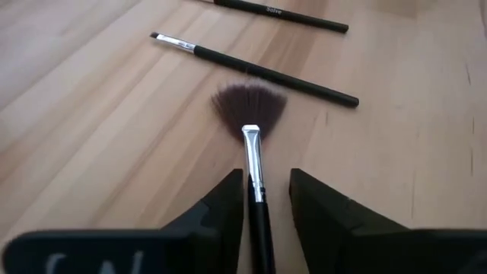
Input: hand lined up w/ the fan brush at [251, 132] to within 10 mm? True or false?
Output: False
